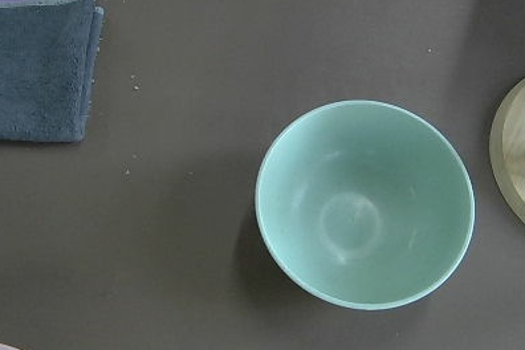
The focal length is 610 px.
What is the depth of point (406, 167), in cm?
41.2
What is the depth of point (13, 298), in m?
0.421
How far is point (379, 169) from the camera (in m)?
0.422
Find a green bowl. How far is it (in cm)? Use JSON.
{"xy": [367, 199], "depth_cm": 42.6}
